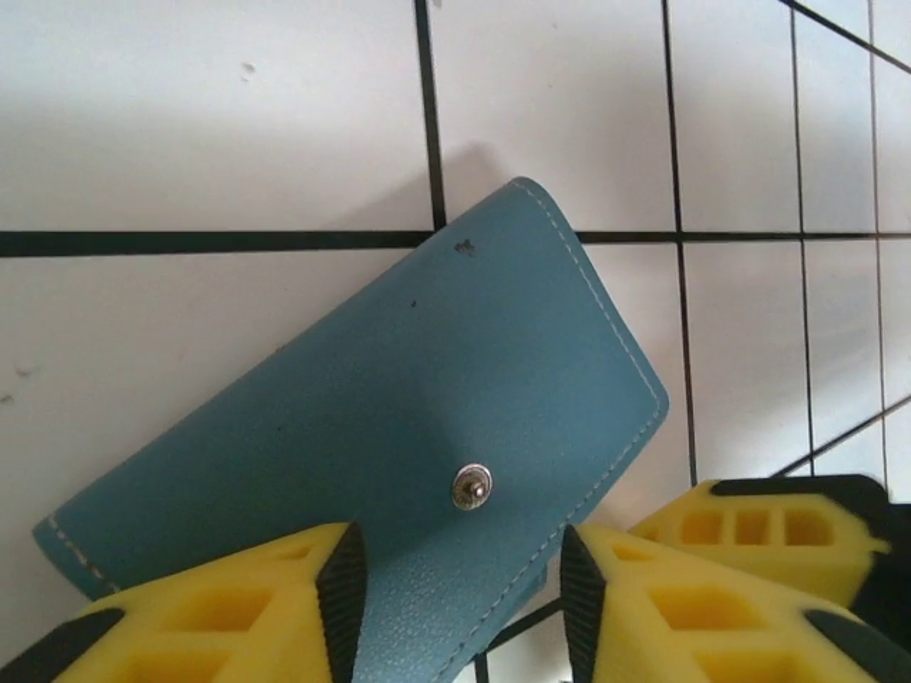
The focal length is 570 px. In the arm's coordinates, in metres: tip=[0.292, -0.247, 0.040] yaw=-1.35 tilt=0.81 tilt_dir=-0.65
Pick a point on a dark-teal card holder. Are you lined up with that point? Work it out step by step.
Dark-teal card holder: at (413, 413)
Where the gripper would land, going straight down: (428, 536)
Offset right in the picture ≈ -0.002 m
Offset up in the picture ≈ 0.022 m
Picture right, in the arm's axes = (cos(yaw), sin(yaw)) = (cos(-1.35), sin(-1.35)) = (0.219, -0.976)
Picture up, in the arm's axes = (-sin(yaw), cos(yaw)) = (0.976, 0.219)
Move = offset right · picture right + offset up · picture up = -0.002 · (0.219, -0.976) + 0.022 · (0.976, 0.219) = (0.021, 0.007) m
Target = tip + move = (0.292, -0.247) + (0.021, 0.007) = (0.313, -0.240) m
Length of the move = √(0.021² + 0.007²) = 0.022 m
Lined up (within 0.02 m)? 0.022 ≥ 0.02, so no
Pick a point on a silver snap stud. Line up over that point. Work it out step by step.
Silver snap stud: at (471, 485)
Where the gripper would land, going straight down: (428, 536)
Offset right in the picture ≈ 0.009 m
Offset up in the picture ≈ 0.008 m
Picture right, in the arm's axes = (cos(yaw), sin(yaw)) = (cos(-1.35), sin(-1.35)) = (0.219, -0.976)
Picture up, in the arm's axes = (-sin(yaw), cos(yaw)) = (0.976, 0.219)
Move = offset right · picture right + offset up · picture up = 0.009 · (0.219, -0.976) + 0.008 · (0.976, 0.219) = (0.010, -0.007) m
Target = tip + move = (0.292, -0.247) + (0.010, -0.007) = (0.302, -0.254) m
Length of the move = √(0.010² + (-0.007)²) = 0.012 m
Already lined up (within 0.02 m)? 0.012 < 0.02, so yes
